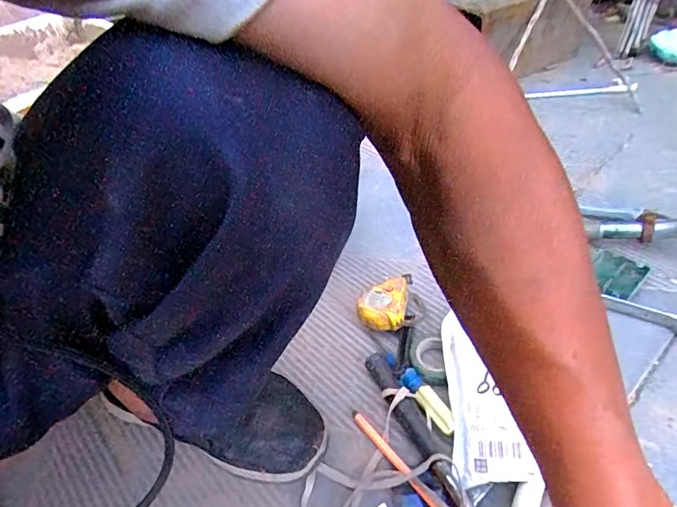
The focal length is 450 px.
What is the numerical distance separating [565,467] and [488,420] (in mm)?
230

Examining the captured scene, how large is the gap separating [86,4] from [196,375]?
29.0cm

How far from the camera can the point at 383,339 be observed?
0.547 metres

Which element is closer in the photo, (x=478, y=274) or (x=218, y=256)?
(x=478, y=274)

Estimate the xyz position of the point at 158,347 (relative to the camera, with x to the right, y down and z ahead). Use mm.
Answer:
(-138, 73, 349)

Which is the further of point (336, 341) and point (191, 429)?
point (336, 341)

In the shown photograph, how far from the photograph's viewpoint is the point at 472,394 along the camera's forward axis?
44.2 cm

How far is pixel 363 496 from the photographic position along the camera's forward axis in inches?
16.47

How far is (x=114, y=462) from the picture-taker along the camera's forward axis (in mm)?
474

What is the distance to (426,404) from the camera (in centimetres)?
46.0

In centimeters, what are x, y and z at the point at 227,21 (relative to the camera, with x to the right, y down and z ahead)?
(-3.2, -6.7, 13.1)

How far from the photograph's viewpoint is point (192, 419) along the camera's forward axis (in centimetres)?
40.0

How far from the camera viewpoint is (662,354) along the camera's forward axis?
0.470 m

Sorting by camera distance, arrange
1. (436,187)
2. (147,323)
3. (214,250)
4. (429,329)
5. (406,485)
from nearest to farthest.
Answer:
(436,187) < (214,250) < (147,323) < (406,485) < (429,329)

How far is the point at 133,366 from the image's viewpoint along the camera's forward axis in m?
0.364

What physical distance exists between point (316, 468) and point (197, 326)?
0.686 ft

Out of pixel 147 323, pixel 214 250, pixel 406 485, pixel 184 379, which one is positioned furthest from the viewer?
pixel 406 485

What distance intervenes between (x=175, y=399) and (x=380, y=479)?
201 mm

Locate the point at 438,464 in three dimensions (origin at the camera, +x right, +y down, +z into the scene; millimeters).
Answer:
(90, 191, 410)

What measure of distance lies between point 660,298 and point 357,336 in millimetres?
350

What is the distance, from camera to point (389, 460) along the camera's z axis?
0.433 m

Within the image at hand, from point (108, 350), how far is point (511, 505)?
1.179 feet

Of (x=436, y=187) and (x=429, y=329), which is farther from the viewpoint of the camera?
(x=429, y=329)
